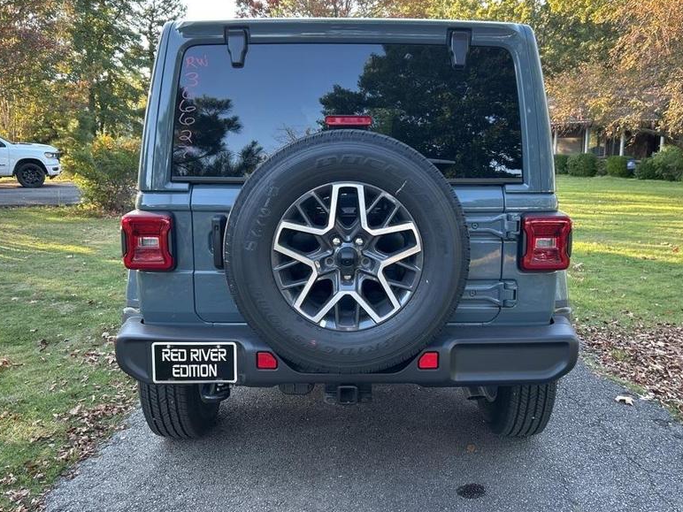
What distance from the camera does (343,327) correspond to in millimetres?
2479

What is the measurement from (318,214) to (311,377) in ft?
2.31

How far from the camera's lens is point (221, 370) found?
2.60 m

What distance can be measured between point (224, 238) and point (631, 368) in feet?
11.6

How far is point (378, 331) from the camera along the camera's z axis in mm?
2436

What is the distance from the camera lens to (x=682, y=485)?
2909 mm

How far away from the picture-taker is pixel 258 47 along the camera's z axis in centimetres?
272

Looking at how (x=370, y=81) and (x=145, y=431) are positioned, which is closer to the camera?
(x=370, y=81)

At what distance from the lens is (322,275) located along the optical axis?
8.09ft

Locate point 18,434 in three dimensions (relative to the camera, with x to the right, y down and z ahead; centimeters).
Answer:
(-185, 102, 346)

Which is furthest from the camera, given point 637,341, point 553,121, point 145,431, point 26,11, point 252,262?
point 553,121

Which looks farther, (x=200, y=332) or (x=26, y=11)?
(x=26, y=11)

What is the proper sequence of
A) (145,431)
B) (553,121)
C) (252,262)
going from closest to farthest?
(252,262) < (145,431) < (553,121)

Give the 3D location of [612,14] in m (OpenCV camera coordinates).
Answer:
(7.63, -6.80, 16.59)

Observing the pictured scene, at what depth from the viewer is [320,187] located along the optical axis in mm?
2404

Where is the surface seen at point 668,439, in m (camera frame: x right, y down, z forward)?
(1.89, 1.06, 3.41)

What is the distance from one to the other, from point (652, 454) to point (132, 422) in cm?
301

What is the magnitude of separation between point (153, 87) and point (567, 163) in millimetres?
31733

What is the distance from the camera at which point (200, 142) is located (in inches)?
107

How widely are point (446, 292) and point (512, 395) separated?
107cm

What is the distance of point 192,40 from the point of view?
2.69 m

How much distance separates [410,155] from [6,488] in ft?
8.13

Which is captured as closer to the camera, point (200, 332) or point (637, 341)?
point (200, 332)
